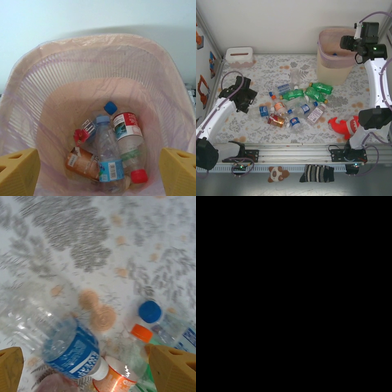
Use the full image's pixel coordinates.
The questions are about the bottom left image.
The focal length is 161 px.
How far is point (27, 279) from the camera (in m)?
0.202
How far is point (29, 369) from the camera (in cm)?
23.0
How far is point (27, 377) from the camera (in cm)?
23.2
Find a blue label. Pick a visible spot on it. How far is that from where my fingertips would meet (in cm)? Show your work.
Where the fingertips would meet: at (86, 353), depth ≈ 9.3 cm
Blue label: at (70, 353), depth ≈ 17.3 cm
Forward = object depth - fingertip depth = 17.3 - 9.3 = 8.0 cm
Right of the fingertips ≈ -1.5 cm
Down from the fingertips ≈ 2.9 cm
Straight-line distance = sqrt(forward^2 + right^2 + down^2) = sqrt(8.0^2 + (-1.5)^2 + 2.9^2) = 8.6 cm
